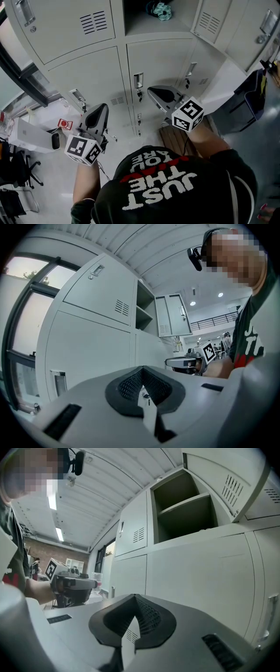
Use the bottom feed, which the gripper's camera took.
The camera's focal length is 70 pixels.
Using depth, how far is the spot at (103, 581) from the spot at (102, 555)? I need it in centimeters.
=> 122.1 centimeters
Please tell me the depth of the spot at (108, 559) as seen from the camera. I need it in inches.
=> 108.6 inches
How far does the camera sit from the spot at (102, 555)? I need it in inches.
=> 125.2 inches
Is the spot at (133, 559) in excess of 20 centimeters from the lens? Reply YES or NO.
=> YES
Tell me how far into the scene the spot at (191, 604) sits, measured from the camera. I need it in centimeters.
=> 13.1 centimeters
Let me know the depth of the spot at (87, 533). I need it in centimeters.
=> 254.2 centimeters
